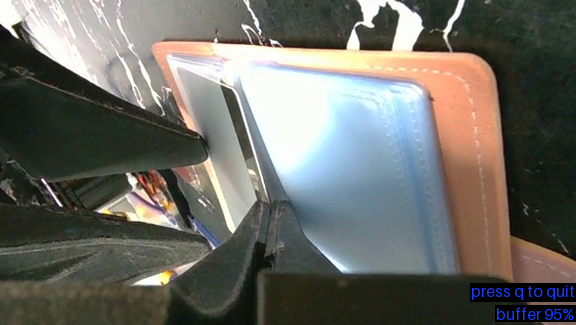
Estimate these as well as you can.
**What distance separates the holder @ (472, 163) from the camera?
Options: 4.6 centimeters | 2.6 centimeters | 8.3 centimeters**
8.3 centimeters

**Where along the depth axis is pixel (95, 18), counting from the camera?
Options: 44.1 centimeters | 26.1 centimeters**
26.1 centimeters

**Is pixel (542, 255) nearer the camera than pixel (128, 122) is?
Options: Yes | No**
Yes

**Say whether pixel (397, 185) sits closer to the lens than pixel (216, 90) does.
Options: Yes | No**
Yes

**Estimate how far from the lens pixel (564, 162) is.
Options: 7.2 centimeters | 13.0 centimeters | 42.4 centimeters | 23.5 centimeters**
7.2 centimeters

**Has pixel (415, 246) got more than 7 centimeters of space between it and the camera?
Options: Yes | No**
Yes

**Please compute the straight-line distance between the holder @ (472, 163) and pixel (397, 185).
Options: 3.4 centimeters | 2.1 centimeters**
2.1 centimeters

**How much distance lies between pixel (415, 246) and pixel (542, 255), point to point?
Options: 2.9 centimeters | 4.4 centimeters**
2.9 centimeters

